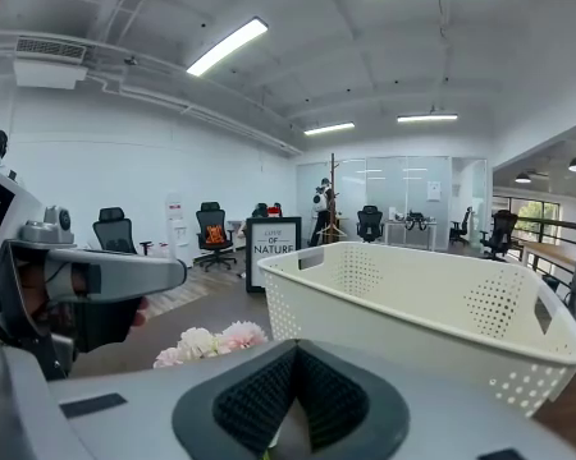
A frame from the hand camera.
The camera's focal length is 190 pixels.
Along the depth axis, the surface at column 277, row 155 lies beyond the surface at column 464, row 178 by 1.76m.
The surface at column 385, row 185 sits 4.63m from the camera.
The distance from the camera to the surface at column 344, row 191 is 5.26m.
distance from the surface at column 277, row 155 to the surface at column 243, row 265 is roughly 3.49m
